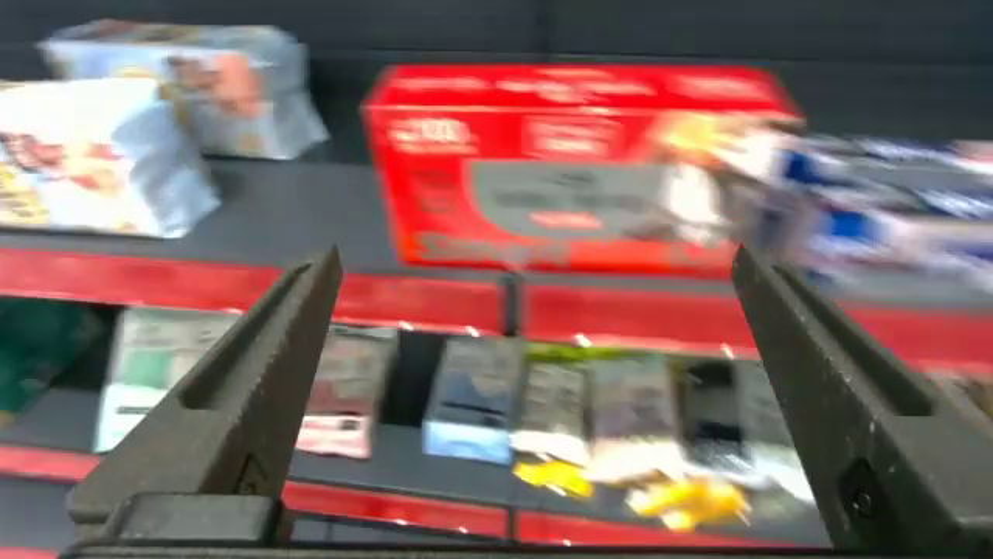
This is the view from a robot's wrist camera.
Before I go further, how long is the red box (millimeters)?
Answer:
233 millimeters
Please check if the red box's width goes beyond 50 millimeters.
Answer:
yes
